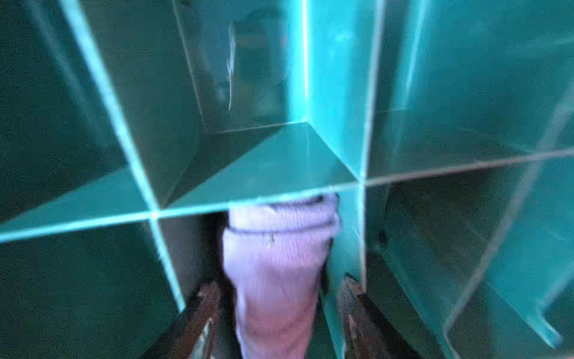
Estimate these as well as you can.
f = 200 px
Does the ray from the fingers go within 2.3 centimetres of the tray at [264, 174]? No.
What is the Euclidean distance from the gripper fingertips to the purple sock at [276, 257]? 25 millimetres.
